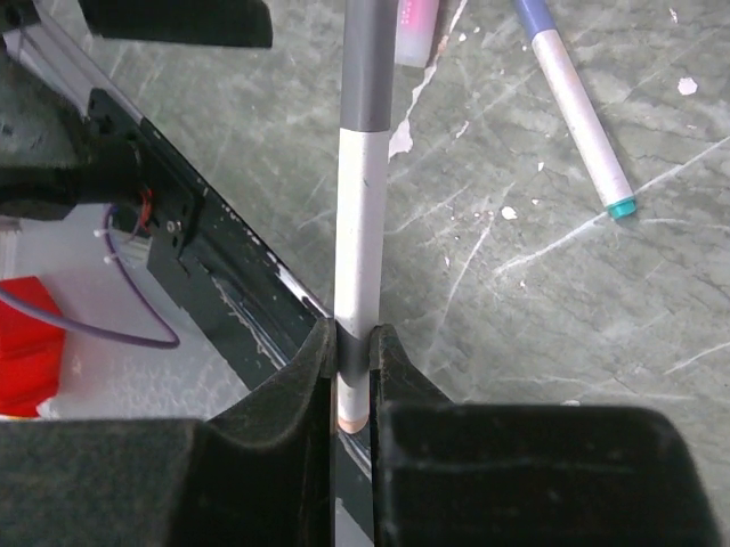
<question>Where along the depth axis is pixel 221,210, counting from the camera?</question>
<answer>41.1 cm.</answer>
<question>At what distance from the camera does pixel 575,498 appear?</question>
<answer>3.0 cm.</answer>
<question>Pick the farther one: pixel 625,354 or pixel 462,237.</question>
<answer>Pixel 462,237.</answer>
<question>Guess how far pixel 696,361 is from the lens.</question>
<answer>21.4 cm.</answer>
